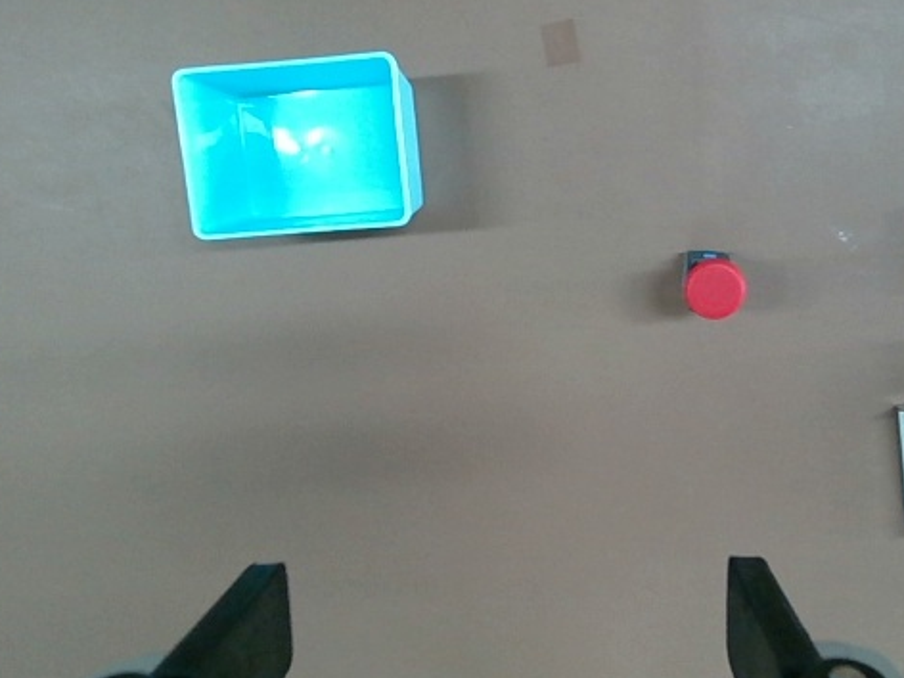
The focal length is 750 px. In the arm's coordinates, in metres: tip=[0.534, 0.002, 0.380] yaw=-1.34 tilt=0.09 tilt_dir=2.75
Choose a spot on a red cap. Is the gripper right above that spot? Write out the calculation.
Red cap: pixel (717, 288)
Where the gripper would land: (572, 298)
Error right in the picture ~ 0.093 m
Error up in the picture ~ 0.017 m
Picture right, in the arm's axes = (cos(yaw), sin(yaw)) = (cos(-1.34), sin(-1.34)) = (0.229, -0.973)
Picture up, in the arm's axes = (-sin(yaw), cos(yaw)) = (0.973, 0.229)
Move = error right * picture right + error up * picture up = 0.093 * (0.229, -0.973) + 0.017 * (0.973, 0.229) = (0.038, -0.087) m
Goal = tip + move = (0.534, 0.002) + (0.038, -0.087) = (0.572, -0.085) m
Distance to move = sqrt(0.038**2 + (-0.087)**2) = 0.095 m
Lined up (within 0.02 m)? 0.095 >= 0.02, so no
